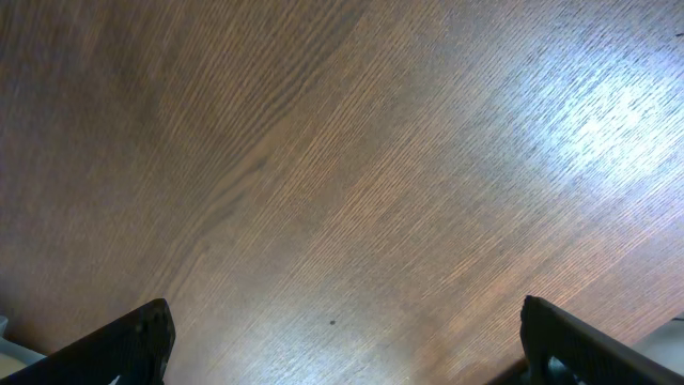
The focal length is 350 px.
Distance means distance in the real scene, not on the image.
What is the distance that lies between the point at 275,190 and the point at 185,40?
121mm

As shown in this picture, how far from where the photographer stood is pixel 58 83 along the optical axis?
9.64 inches

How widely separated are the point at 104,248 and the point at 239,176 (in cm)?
14.7

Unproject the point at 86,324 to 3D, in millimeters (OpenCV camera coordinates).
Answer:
(-251, 132, 340)

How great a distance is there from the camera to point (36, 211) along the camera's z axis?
0.289 metres

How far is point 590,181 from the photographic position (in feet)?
0.853

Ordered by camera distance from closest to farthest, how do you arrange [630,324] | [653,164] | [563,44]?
[563,44]
[653,164]
[630,324]

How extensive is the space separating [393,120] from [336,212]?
0.279ft

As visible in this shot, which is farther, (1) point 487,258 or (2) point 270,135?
(1) point 487,258

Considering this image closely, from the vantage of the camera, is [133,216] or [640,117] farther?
[133,216]

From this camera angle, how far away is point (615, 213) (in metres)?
0.271

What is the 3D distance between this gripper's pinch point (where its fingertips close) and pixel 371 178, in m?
0.178

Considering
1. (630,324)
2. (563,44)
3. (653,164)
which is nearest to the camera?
(563,44)

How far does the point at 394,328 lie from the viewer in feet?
1.074

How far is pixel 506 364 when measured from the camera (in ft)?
1.122

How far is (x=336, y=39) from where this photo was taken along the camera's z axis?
227mm

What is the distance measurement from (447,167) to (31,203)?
0.340 metres

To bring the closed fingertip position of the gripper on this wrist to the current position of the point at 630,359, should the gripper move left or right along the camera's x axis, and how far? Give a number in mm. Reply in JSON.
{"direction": "right", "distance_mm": 53}

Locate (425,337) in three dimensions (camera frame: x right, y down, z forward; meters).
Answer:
(0.083, 0.140, 0.331)

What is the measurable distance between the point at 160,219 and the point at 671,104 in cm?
38.9

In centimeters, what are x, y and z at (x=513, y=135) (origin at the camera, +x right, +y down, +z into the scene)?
(12.5, -4.0, 24.8)

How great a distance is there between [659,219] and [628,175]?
52mm

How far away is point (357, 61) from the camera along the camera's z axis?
0.761ft

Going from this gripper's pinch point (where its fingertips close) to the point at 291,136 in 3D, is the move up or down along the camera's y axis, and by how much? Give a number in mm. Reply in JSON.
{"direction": "up", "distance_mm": 75}

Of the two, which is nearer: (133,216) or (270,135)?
(270,135)

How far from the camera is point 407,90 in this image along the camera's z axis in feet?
0.782

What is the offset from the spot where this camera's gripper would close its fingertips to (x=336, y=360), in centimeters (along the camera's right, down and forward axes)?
(-0.3, 13.6, 25.3)
